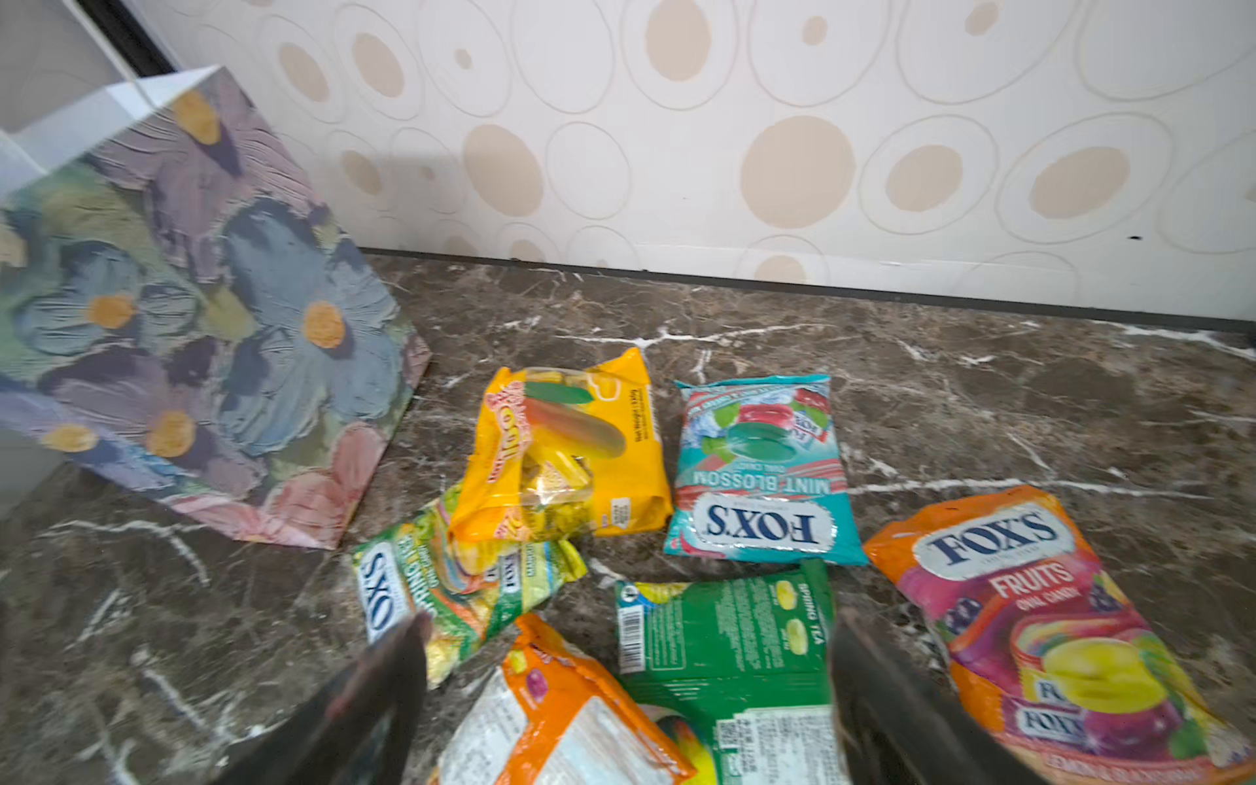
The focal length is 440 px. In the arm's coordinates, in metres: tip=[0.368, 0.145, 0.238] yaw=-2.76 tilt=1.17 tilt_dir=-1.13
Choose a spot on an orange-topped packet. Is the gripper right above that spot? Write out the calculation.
Orange-topped packet: at (556, 723)
Where the gripper would land: (679, 728)
Error right in the image ≈ -0.066 m
Error up in the image ≈ 0.002 m
Image right, in the arm's axes = (cos(yaw), sin(yaw)) = (cos(-2.76), sin(-2.76)) = (-0.928, -0.372)
Image up, in the arm's axes = (-sin(yaw), cos(yaw)) = (0.372, -0.928)
Move = error right · image right + error up · image up = -0.066 · (-0.928, -0.372) + 0.002 · (0.372, -0.928) = (0.062, 0.023) m
Target = tip + move = (0.368, 0.145) + (0.062, 0.023) = (0.430, 0.168) m
Distance to move = √(0.062² + 0.023²) = 0.066 m
Lined up (within 0.02 m)? 0.066 ≥ 0.02, so no
